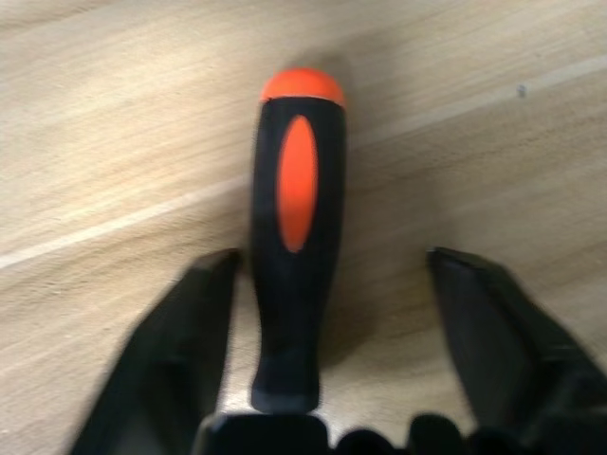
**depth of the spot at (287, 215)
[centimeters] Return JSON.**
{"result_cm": 9.3}

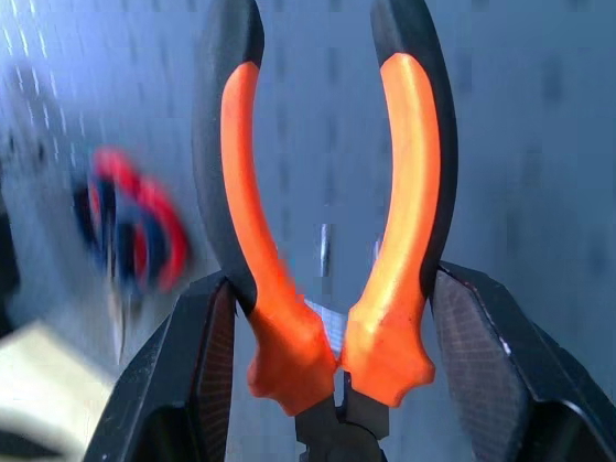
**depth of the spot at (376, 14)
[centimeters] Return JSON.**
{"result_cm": 9.6}

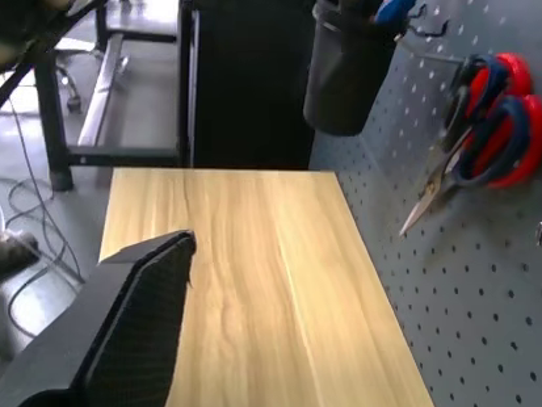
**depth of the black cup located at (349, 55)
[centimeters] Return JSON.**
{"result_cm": 41.5}

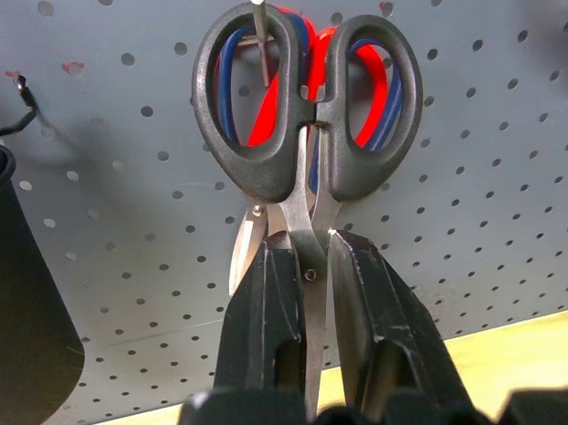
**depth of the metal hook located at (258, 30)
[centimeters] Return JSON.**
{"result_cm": 11.1}

